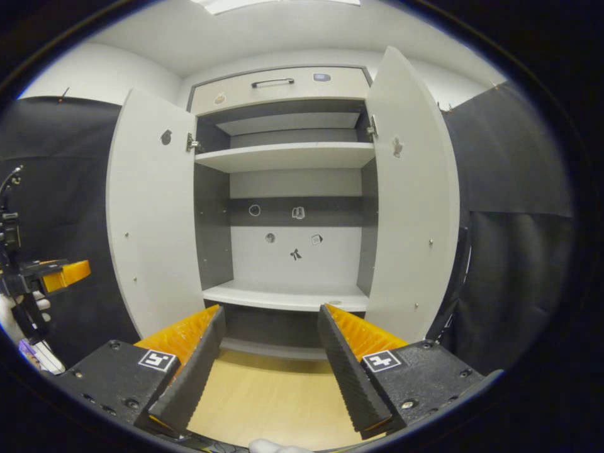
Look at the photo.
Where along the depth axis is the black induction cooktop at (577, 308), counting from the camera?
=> not in the image
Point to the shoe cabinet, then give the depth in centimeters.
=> (283, 189), 81.9 cm
